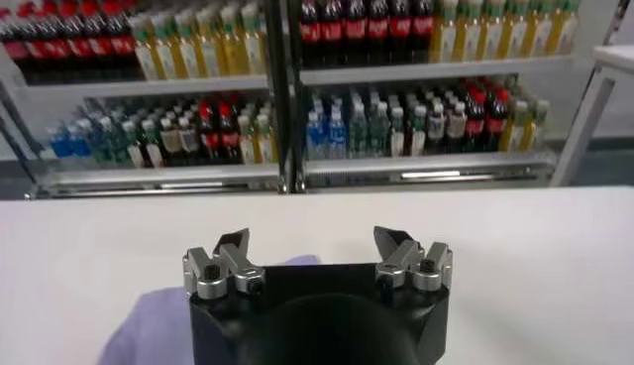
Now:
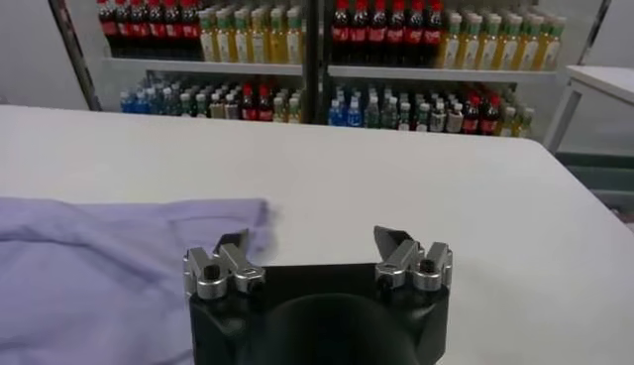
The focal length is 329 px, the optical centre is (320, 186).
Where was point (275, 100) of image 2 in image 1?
[240, 120]
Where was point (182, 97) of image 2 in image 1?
[126, 127]
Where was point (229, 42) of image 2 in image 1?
[173, 54]
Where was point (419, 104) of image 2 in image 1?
[413, 108]
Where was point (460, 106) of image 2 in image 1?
[462, 106]
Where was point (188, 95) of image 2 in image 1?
[133, 124]
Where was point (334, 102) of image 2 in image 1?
[311, 115]
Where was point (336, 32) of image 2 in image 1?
[305, 30]
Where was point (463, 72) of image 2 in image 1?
[463, 66]
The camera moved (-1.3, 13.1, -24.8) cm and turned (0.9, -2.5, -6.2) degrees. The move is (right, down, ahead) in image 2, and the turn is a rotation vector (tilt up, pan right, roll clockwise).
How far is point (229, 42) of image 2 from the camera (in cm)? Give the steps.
Match in image 1: (173, 54)
Lens distortion: small
Corrected for the turn = (173, 54) rotated by (-0.9, 2.5, 6.2) degrees = (205, 48)
Parallax in x = 205 − 229 = -24 px
Pixels from centre = 205 − 320 = -115 px
Depth = (focal length × move right − pixels from centre × move ahead) / parallax = (329 × (-1.3) − (-115) × (-24.8)) / (-24) = (-427.7 − 2852) / (-24) = -3279.7 / (-24) = 136.7 cm
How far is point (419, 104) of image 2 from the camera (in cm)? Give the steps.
Match in image 1: (413, 108)
Lens distortion: small
Corrected for the turn = (413, 108) rotated by (-0.9, 2.5, 6.2) degrees = (436, 124)
Parallax in y = 124 − 104 = 20 px
Pixels from centre = 124 − 186 = -62 px
Depth = (focal length × move down − pixels from centre × move ahead) / parallax = (329 × 13.1 − (-62) × (-24.8)) / 20 = (4309.9 − 1537.6) / 20 = 2772.3 / 20 = 138.6 cm
